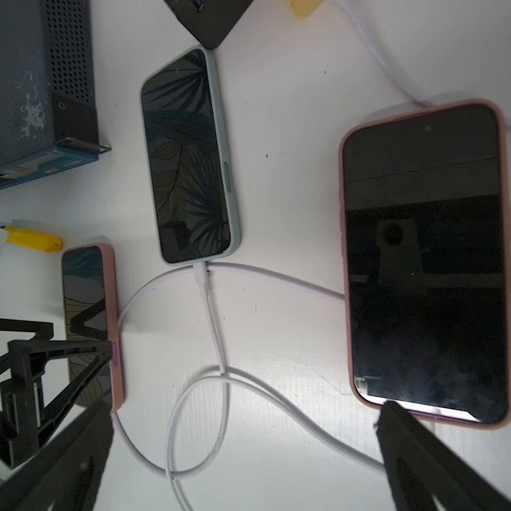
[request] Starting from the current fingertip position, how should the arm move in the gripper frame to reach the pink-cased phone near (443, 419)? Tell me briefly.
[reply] 102mm right, 49mm down and 34mm forward in the gripper frame.
